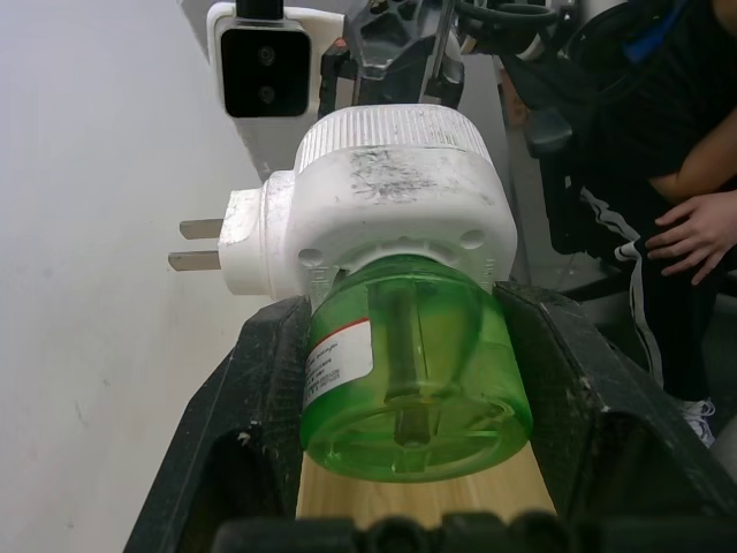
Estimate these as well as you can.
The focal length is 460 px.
Operator: What's the camera's distance to pixel (572,165)? Measure in cm.
Robot: 89.7
Operator: Estimate the distance from the camera to pixel (354,436). Measure in cm.
Robot: 7.6
Operator: How far off is pixel (410,201) from whoever took this picture? Measure in cm.
Robot: 9.0
Operator: Quick one: pixel (697,112) or pixel (386,180), which is farther out from the camera?
Robot: pixel (697,112)
